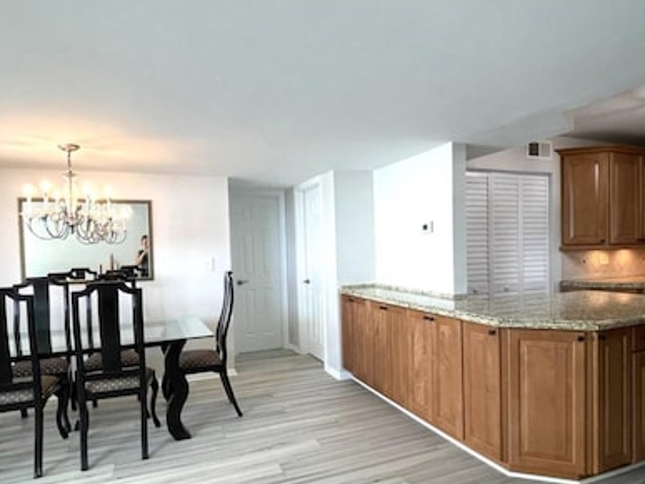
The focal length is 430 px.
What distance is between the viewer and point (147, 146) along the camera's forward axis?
3.39 m

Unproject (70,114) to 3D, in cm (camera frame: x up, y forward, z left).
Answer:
(73, 262, 145)

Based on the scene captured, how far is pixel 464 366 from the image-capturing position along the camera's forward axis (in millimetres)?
2647

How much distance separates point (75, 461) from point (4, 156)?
2476mm

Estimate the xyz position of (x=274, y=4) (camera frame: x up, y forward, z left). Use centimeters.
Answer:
(78, 148, 15)

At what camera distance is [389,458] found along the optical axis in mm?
2640

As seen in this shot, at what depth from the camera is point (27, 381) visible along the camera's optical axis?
274cm

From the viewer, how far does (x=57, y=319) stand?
13.6ft

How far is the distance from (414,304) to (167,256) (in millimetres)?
2740

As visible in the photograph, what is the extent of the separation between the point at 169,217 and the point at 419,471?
3.44 meters

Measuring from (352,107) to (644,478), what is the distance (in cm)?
266

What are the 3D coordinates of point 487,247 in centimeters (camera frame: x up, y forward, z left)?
(-8, 443, -173)

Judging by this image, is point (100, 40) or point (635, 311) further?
point (635, 311)

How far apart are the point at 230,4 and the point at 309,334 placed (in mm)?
4416

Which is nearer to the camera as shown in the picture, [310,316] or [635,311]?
[635,311]

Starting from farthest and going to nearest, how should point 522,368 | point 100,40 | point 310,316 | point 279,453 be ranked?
point 310,316 → point 279,453 → point 522,368 → point 100,40

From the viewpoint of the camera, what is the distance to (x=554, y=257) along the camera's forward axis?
4726mm

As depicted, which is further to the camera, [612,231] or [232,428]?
[612,231]

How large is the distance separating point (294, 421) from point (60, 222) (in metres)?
2.37

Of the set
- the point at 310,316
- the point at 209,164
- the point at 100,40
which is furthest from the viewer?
the point at 310,316

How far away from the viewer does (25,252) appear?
4.17 meters

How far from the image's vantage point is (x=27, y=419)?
3565mm

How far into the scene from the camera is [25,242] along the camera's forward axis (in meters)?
4.17
